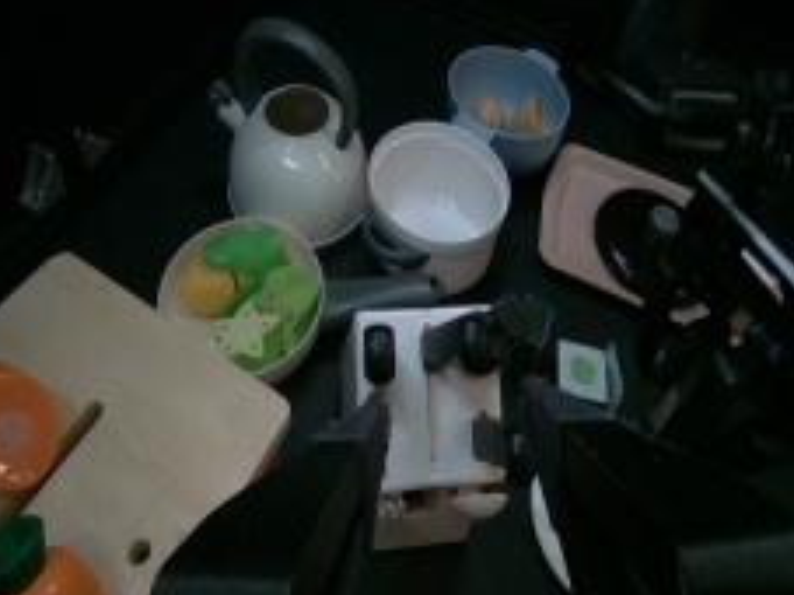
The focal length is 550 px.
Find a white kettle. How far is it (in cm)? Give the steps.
Location: (299, 162)
Opposite edges: (236, 141), (353, 123)
Span in the image = sqrt((353 - 236)^2 + (141 - 123)^2) = 118 px
Real span: about 9.4 cm
Depth = focal length * real span / span in the image = 550 * 9.4 / 118 = 43.8 cm
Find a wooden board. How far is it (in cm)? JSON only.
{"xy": [176, 428], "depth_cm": 23.8}
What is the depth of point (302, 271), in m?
0.392
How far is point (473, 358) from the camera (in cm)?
21.3
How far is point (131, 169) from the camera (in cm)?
46.2
